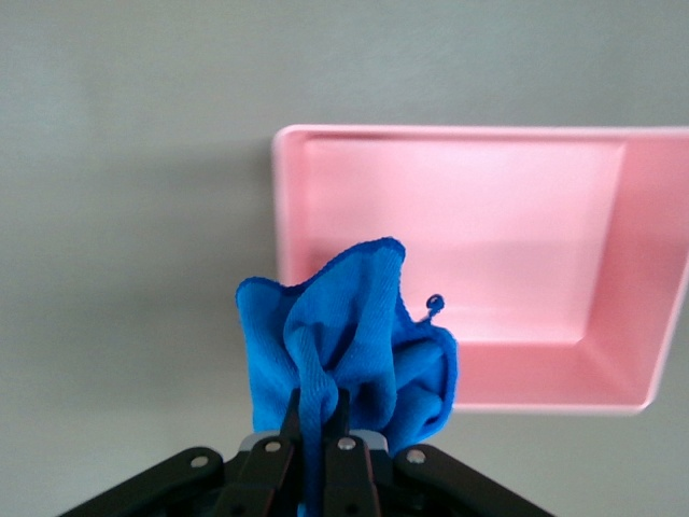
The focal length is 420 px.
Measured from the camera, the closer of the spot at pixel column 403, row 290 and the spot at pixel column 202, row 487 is the spot at pixel column 202, row 487.
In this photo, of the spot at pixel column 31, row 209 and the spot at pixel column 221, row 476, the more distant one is the spot at pixel column 31, row 209.
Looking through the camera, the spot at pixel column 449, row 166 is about 393 mm away.
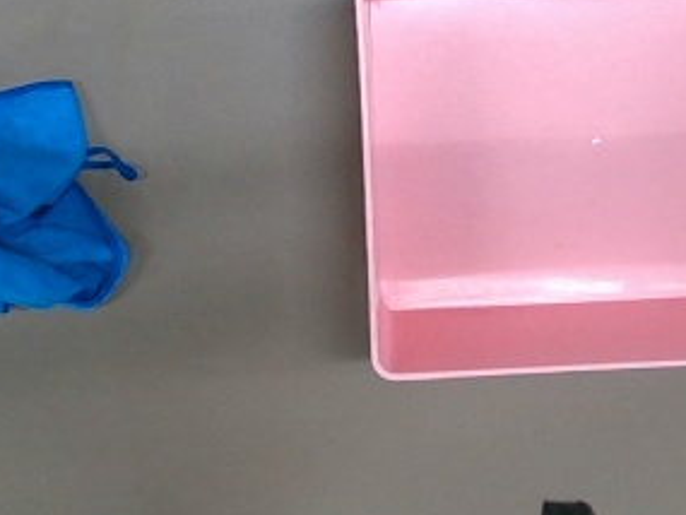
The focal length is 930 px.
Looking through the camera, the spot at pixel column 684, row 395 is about 672 mm away.
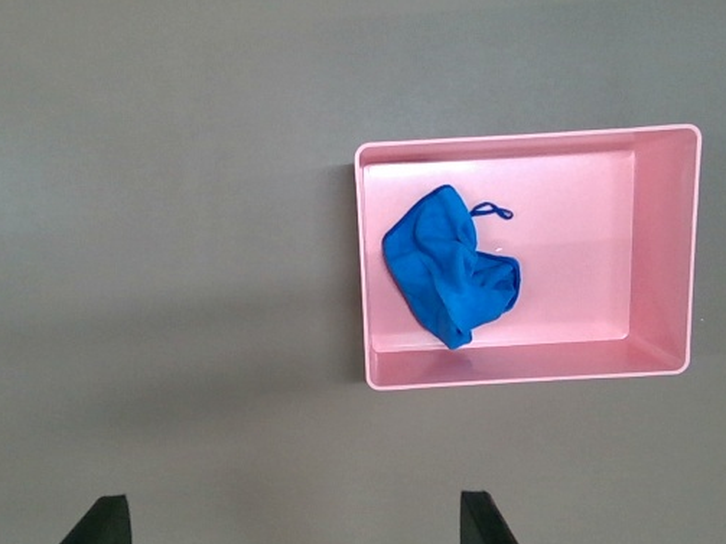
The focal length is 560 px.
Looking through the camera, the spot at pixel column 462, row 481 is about 680 mm away.
